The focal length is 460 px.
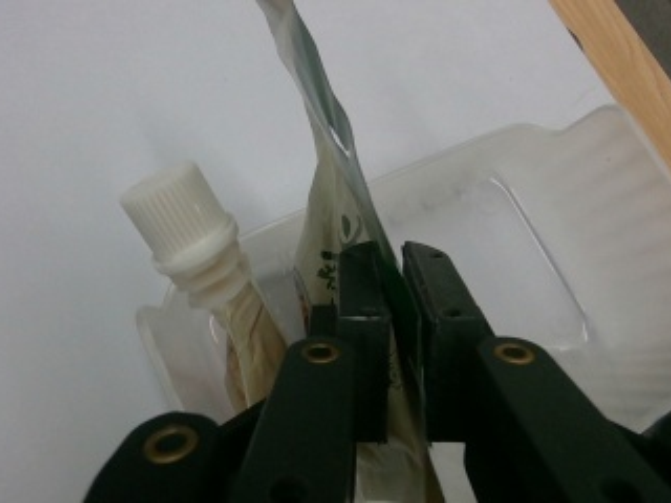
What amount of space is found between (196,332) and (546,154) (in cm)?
21.4

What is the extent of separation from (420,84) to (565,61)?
0.396ft

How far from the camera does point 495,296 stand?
0.889ft

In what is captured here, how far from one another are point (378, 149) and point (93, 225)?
6.67 inches

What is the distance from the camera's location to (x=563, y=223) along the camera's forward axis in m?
0.27

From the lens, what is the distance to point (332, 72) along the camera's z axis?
11.74 inches

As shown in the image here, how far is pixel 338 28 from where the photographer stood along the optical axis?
0.31 m

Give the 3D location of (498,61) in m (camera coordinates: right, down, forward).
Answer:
(0.117, -0.137, 0.323)

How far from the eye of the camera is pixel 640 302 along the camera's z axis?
0.801 feet

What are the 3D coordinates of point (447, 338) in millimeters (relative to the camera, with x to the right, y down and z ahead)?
(19, 14, 75)

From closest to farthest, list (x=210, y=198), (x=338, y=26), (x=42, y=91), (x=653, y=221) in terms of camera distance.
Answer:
(x=210, y=198) → (x=653, y=221) → (x=42, y=91) → (x=338, y=26)

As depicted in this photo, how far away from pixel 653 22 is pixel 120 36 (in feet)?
4.86

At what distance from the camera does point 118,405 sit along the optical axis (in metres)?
0.22

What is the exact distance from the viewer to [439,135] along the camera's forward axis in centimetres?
29.7

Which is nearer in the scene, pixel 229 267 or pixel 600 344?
pixel 229 267

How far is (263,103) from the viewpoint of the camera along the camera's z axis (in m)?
0.28

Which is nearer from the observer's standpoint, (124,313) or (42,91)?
(124,313)
